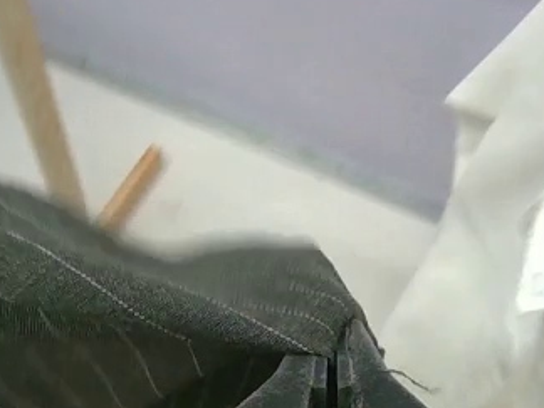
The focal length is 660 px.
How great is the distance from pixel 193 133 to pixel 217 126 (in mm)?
31

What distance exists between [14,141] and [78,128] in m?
0.07

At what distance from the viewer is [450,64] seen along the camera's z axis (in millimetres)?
605

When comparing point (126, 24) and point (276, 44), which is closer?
point (276, 44)

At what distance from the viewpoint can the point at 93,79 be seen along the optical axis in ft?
2.64

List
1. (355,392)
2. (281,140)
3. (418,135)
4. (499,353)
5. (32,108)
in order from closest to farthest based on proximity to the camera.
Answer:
1. (355,392)
2. (499,353)
3. (32,108)
4. (418,135)
5. (281,140)

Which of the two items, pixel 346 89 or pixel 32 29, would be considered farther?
pixel 346 89

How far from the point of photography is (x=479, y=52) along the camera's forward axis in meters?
0.58

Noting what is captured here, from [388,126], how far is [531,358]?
0.35 m

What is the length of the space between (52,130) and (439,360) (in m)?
0.34

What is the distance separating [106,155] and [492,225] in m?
0.43

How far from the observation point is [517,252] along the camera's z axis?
0.43 m

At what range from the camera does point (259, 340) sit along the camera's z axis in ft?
0.44

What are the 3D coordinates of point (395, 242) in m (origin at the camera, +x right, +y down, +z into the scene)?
(0.129, 0.040, 0.680)

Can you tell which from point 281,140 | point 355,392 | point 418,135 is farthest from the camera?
point 281,140

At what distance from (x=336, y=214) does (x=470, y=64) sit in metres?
0.20

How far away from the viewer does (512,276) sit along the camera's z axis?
0.43 metres

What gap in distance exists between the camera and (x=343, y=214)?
27.56 inches

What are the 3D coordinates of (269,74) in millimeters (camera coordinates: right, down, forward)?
(-1, -136, 719)

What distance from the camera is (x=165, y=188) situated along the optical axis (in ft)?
2.32

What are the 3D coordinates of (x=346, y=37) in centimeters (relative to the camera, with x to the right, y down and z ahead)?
(7.2, -15.7, 63.9)

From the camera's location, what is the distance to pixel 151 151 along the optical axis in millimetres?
708

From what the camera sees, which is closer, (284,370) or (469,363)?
(284,370)
